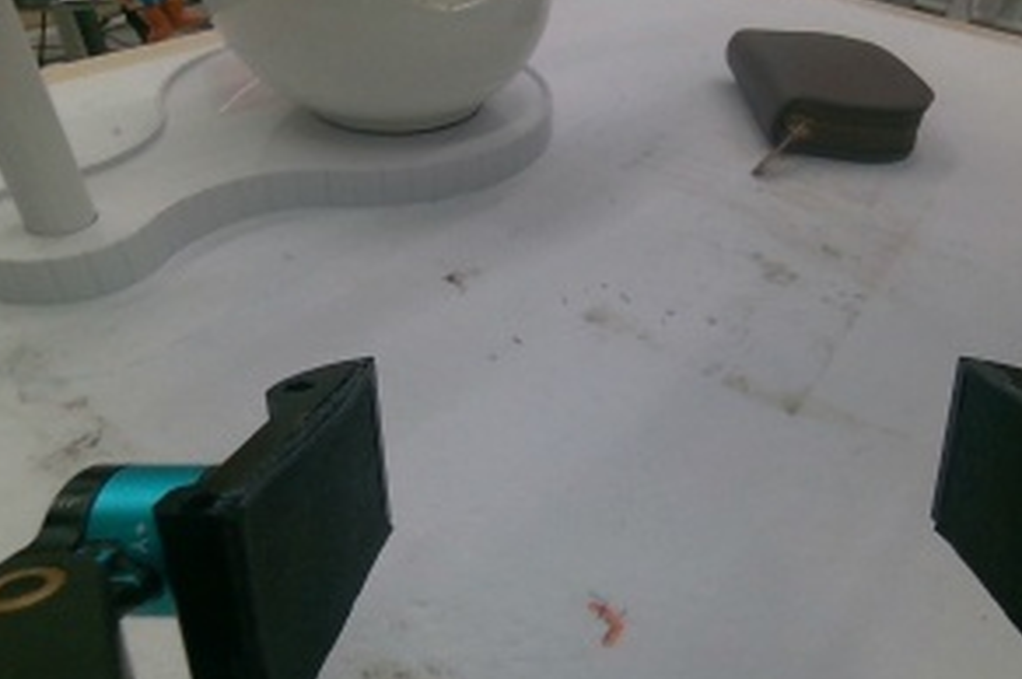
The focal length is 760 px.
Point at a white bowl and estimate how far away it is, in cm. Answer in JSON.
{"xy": [386, 50], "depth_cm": 26.6}
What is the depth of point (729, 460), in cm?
20.7
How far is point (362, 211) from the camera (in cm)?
28.9
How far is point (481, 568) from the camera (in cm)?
17.3
